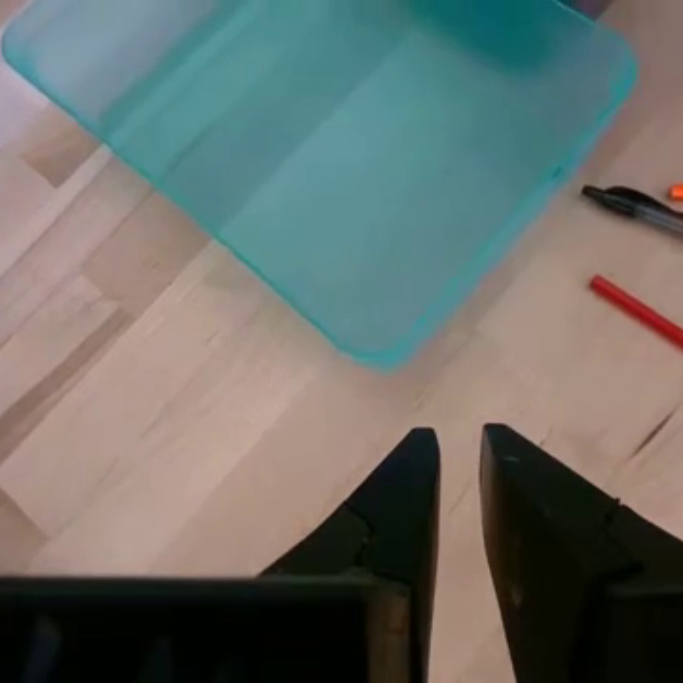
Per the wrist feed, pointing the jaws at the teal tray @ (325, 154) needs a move up.
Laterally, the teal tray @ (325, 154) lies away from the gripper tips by 1.8 inches to the left.
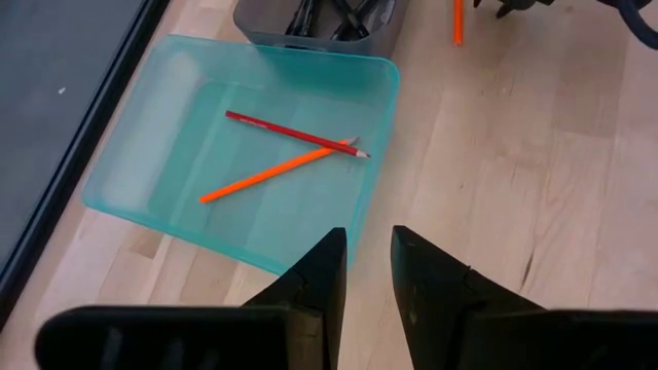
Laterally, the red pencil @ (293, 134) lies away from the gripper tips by 2.0 inches to the left.
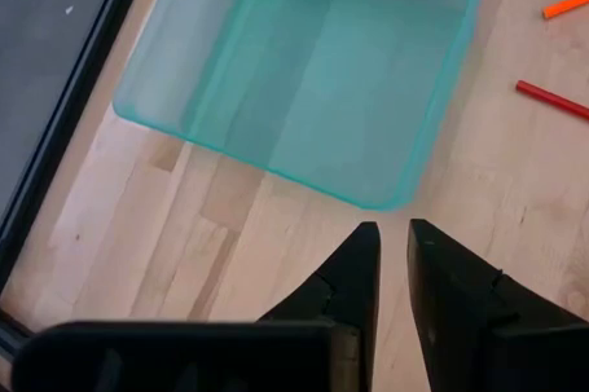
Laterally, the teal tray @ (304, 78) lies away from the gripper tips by 1.8 inches to the left.
